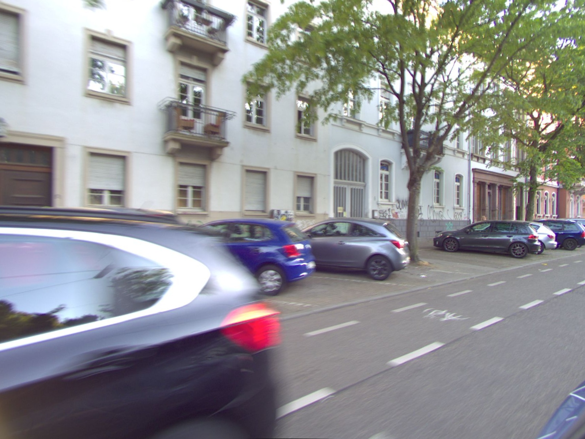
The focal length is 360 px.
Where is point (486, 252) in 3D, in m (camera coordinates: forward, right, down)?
(15.98, 8.51, 1.41)

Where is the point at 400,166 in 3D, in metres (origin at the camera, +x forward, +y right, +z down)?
(19.24, 5.72, -2.72)

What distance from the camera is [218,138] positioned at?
12366 millimetres

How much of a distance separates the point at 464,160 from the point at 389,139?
8.29 m

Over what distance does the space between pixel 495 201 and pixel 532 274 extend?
19071 mm

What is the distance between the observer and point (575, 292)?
7763 millimetres

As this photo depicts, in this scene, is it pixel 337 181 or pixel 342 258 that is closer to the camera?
pixel 342 258

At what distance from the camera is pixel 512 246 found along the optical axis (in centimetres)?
1509

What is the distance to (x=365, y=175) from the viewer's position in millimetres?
17920

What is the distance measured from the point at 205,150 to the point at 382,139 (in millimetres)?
9883

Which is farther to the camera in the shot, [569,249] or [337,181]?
[569,249]

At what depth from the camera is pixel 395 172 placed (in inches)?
748

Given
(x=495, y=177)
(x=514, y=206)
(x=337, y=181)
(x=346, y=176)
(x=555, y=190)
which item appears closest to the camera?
(x=337, y=181)

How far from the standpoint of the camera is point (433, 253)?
1541cm

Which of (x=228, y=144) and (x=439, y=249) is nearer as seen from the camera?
(x=228, y=144)

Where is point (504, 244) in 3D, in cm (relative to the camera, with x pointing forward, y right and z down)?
(1506, 874, 98)

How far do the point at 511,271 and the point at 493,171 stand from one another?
1768 centimetres

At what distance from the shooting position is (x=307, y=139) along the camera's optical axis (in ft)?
49.3

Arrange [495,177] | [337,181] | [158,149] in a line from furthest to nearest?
1. [495,177]
2. [337,181]
3. [158,149]

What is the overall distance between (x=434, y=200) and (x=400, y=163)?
3.94m

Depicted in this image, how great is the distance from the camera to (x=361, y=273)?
9.70 m

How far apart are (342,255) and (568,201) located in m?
38.5

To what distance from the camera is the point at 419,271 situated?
1060 cm
